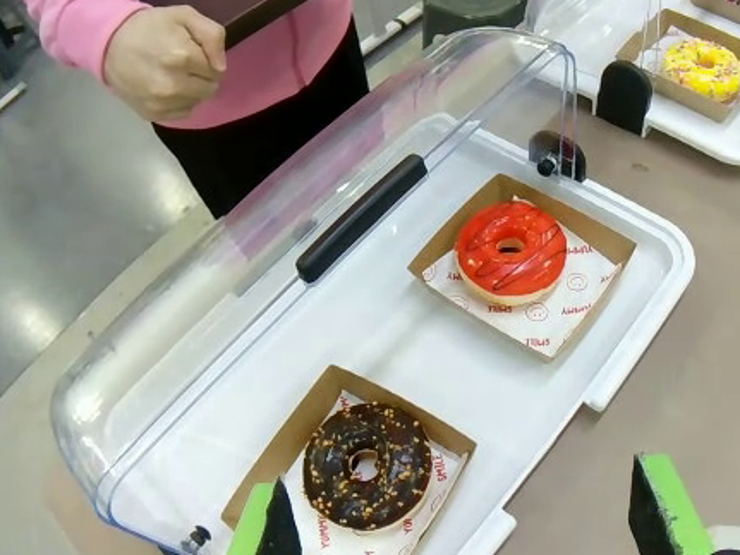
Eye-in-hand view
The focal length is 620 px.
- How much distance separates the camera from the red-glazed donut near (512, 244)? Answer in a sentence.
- From the viewpoint of this photo, the red-glazed donut near (512, 244) is 51.1 centimetres away.
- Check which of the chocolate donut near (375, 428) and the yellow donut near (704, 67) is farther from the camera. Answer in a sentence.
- In this photo, of the chocolate donut near (375, 428) and the yellow donut near (704, 67), the more distant one is the yellow donut.
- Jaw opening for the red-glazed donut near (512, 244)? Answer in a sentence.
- Width-wise, the red-glazed donut near (512, 244) comes in at 8.8 centimetres.
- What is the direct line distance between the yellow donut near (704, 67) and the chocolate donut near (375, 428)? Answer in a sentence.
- A straight line from the yellow donut near (704, 67) to the chocolate donut near (375, 428) would be 51.0 centimetres long.
